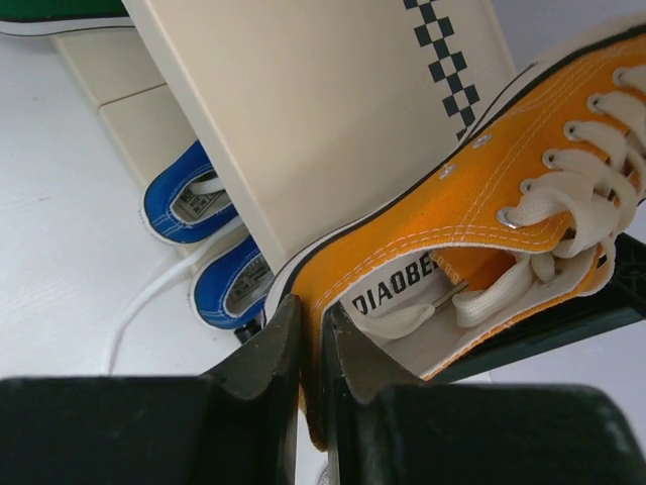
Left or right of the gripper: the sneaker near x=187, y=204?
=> Left.
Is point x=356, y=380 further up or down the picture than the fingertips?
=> Down.
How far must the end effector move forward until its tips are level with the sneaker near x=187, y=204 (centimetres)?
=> 14.5 cm.
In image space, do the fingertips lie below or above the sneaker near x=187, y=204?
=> Below.
